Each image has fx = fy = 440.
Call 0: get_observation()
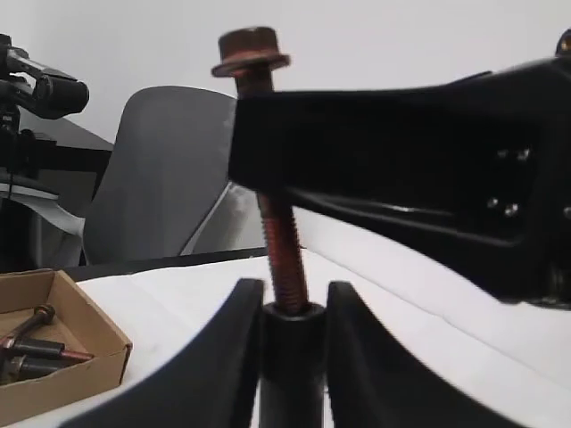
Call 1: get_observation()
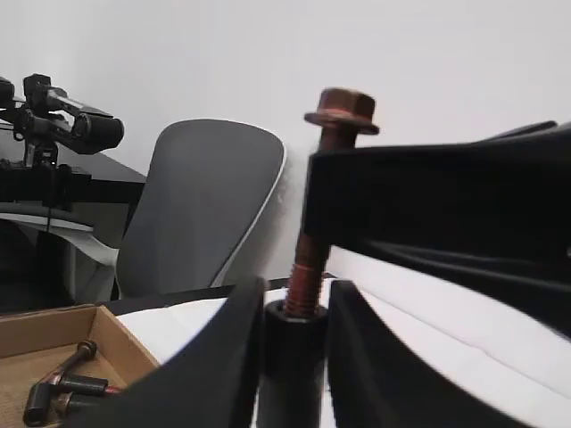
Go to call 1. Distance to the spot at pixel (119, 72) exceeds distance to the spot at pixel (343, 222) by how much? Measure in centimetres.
153.9 centimeters

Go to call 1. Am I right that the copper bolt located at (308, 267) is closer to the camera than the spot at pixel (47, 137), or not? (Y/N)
Y

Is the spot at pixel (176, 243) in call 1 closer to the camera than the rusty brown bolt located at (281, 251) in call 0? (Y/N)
N

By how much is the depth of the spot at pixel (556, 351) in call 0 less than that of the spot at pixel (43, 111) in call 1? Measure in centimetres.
58.2 centimeters

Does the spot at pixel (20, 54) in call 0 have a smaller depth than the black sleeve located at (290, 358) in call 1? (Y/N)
N

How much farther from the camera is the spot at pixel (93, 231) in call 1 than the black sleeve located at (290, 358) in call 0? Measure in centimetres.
116.8 centimeters

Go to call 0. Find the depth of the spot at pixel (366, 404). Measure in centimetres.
6.7 centimeters

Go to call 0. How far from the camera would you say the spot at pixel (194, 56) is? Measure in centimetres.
114.8 centimeters

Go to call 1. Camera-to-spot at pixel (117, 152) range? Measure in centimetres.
165.0 centimeters

